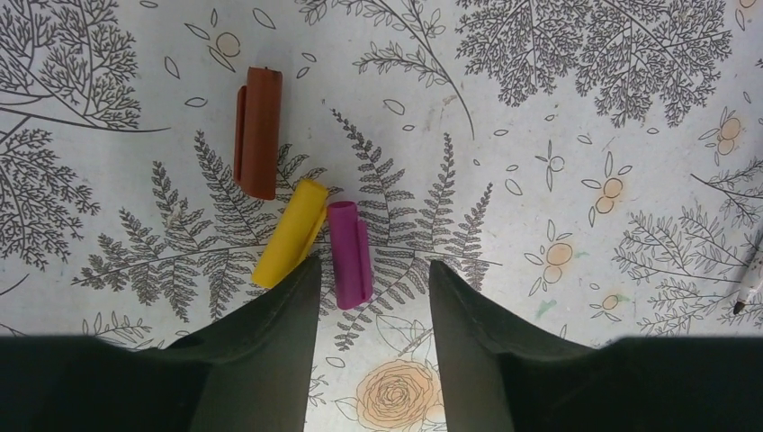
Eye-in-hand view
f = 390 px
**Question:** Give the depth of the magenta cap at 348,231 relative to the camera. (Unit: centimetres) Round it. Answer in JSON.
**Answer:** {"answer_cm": 14}

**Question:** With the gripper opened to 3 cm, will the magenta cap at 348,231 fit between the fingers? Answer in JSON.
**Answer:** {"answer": true}

